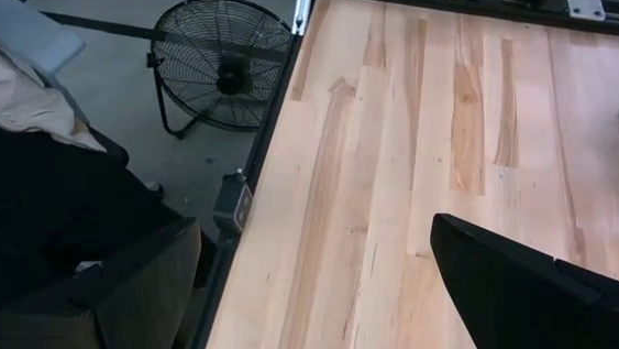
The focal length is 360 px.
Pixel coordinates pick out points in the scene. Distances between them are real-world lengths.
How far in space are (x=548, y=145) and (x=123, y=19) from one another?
1.973 m

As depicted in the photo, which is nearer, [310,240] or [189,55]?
[310,240]

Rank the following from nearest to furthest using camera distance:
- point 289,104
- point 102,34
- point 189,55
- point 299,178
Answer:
point 299,178 < point 289,104 < point 189,55 < point 102,34

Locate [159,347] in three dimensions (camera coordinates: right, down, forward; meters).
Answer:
(-0.034, 0.039, 0.079)

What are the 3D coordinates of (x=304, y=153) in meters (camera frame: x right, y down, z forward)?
(-0.008, -0.027, 0.462)

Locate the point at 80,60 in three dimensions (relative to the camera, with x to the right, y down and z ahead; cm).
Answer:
(-109.7, -54.9, 164.4)

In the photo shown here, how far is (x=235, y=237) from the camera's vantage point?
40.1 cm

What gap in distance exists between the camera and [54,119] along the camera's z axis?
0.691m

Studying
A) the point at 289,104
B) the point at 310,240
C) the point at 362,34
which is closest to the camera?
the point at 310,240

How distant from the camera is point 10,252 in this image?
0.580 metres

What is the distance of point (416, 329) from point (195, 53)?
3.509ft

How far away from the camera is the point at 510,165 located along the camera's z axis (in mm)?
464

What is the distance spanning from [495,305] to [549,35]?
2.133 feet

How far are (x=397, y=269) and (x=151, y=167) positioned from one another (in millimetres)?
1240

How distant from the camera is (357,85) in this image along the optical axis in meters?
0.518

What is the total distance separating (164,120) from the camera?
136.7cm

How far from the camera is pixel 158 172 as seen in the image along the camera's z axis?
4.542 feet

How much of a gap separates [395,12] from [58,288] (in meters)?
0.632

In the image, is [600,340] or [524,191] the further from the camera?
[524,191]

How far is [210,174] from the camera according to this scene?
139.3cm

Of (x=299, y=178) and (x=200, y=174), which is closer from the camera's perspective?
(x=299, y=178)

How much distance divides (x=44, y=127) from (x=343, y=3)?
620mm

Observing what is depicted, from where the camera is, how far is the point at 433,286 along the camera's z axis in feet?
1.282
